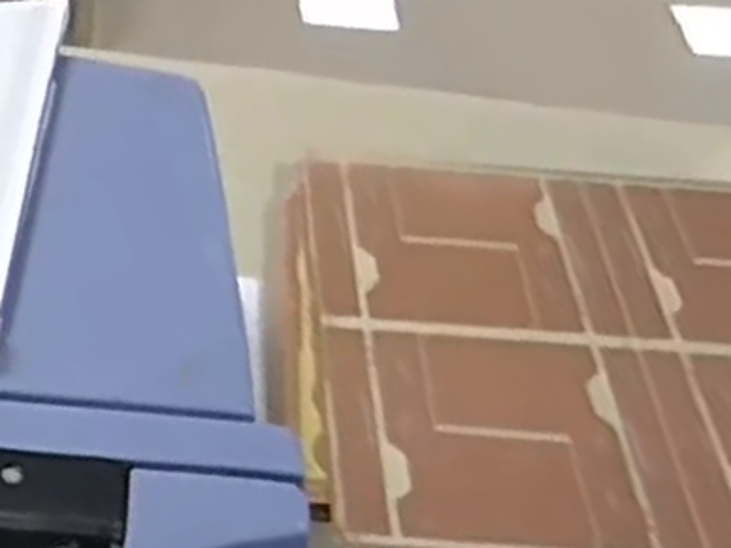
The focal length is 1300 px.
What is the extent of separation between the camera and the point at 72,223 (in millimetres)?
642

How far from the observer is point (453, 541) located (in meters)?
0.81

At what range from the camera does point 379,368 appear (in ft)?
2.96

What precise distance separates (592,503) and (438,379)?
0.419ft

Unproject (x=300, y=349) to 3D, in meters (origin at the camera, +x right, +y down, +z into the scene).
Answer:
(-0.045, 0.052, 0.899)

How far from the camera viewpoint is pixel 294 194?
103.9 cm

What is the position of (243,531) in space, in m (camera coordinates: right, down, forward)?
(-0.049, 0.106, 0.529)

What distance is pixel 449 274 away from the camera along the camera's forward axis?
3.257ft

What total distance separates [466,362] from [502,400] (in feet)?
0.12

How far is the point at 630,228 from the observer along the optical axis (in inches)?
42.83

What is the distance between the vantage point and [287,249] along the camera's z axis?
979 mm

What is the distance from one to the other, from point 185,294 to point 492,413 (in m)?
0.33

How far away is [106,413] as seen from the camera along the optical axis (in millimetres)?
563

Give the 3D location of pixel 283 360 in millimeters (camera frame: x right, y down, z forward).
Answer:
(-56, 59, 891)

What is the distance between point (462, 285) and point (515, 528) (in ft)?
0.71

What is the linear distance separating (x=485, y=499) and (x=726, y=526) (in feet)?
0.49

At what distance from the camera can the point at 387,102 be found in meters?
1.30

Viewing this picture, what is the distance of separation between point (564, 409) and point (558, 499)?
0.259 feet
